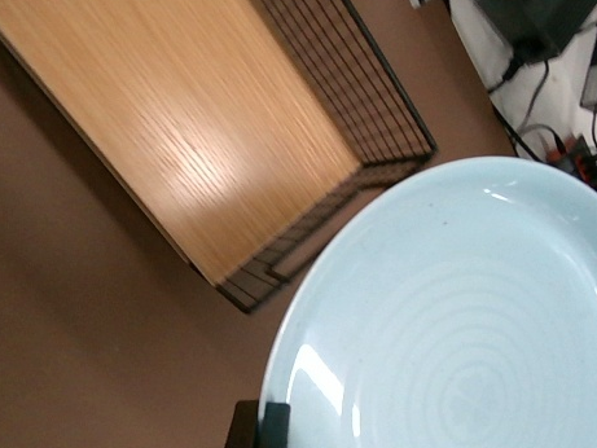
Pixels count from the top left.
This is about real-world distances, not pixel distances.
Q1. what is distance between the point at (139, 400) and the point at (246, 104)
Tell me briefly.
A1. Around 31.5 cm, point to point.

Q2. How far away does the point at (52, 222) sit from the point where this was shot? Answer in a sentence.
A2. It's 47.0 cm away.

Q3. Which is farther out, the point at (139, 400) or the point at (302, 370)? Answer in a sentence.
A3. That's the point at (139, 400).

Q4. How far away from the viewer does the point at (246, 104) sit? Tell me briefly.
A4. 47.5 cm from the camera.

